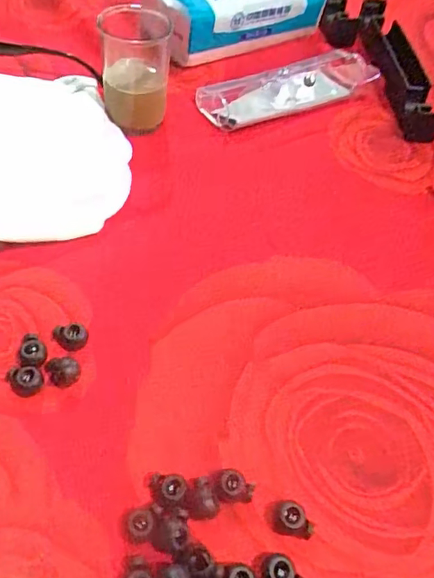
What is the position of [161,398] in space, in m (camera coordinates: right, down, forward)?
(-0.031, 0.062, 0.282)

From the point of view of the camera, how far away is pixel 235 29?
455 millimetres

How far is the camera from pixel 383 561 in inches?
9.64

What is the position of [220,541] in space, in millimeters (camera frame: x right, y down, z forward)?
(1, 120, 240)

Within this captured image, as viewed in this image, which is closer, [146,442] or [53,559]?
[53,559]

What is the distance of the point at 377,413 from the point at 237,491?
9.4 cm

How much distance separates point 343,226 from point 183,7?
23.6cm

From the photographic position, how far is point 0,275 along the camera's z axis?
309 millimetres

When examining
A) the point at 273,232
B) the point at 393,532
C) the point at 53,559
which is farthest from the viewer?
the point at 273,232

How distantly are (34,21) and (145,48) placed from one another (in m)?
0.21

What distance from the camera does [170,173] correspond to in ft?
1.24

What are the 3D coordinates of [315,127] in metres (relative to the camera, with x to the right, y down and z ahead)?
(0.081, -0.135, 0.427)

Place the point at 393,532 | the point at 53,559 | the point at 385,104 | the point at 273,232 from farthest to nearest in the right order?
the point at 385,104 → the point at 273,232 → the point at 393,532 → the point at 53,559

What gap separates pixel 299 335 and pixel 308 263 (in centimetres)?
5.7

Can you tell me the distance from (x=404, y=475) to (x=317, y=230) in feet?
0.55

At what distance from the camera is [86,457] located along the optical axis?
0.26 meters

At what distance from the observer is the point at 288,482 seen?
26.0 cm

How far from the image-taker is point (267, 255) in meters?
0.34

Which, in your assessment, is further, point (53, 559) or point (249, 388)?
point (249, 388)

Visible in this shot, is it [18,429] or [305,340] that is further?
[305,340]

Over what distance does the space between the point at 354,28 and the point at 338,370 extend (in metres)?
0.37

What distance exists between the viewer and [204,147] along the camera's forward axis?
398mm

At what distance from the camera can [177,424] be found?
10.77 inches
